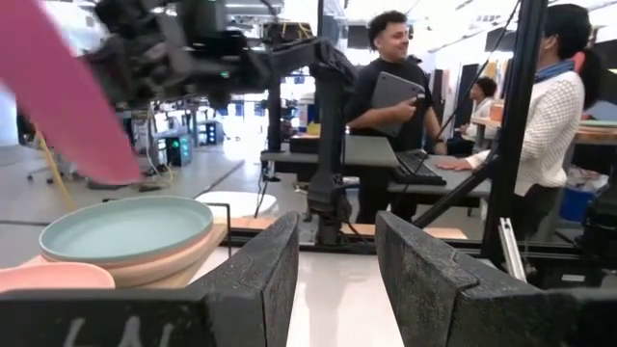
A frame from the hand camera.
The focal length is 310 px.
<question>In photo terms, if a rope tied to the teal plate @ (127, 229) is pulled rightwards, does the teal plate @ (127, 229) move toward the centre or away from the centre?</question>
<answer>toward the centre</answer>
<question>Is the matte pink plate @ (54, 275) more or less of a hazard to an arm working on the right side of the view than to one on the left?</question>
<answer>less</answer>
